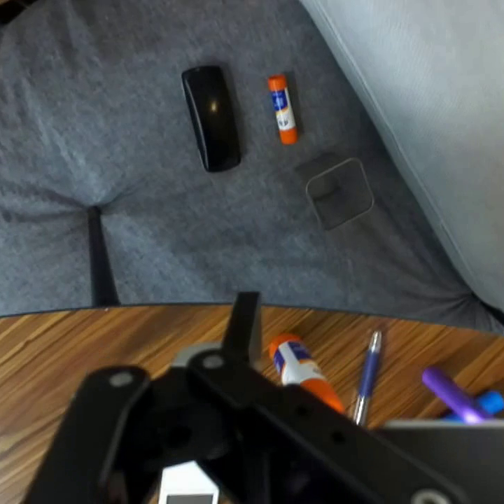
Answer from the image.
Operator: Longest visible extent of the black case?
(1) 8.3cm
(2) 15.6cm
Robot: (2) 15.6cm
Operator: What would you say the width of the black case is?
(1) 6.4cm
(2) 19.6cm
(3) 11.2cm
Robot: (1) 6.4cm
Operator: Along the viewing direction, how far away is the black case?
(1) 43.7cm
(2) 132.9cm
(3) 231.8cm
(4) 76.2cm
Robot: (4) 76.2cm
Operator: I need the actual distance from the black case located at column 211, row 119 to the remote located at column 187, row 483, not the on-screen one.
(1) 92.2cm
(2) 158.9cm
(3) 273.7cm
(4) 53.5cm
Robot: (4) 53.5cm
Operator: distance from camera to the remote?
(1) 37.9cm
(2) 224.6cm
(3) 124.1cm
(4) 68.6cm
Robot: (1) 37.9cm
